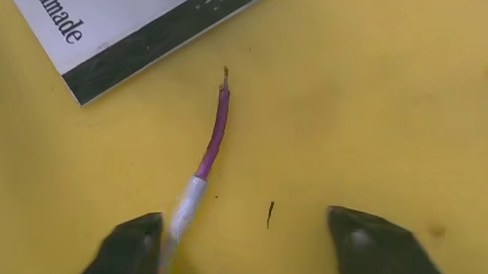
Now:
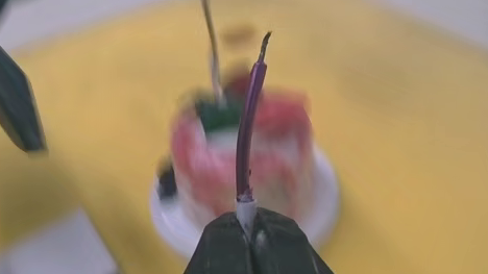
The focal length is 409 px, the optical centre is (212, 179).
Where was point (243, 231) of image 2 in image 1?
on the gripper
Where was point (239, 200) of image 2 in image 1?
moved
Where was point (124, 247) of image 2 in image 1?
out of view
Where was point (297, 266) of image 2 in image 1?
on the gripper
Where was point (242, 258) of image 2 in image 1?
on the gripper
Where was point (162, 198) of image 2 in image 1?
out of view
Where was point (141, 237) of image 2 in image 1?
out of view
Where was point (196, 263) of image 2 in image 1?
on the gripper
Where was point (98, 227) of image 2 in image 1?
out of view
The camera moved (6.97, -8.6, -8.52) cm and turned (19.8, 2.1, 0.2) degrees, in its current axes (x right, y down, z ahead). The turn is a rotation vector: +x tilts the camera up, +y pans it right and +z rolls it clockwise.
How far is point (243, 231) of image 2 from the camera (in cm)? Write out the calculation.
Same point in image 1: it moves with the camera, so can't triangulate
Depth ≈ 8.3 cm
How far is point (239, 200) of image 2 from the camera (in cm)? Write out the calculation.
Same point in image 1: it moved, so can't triangulate
Depth ≈ 9.5 cm
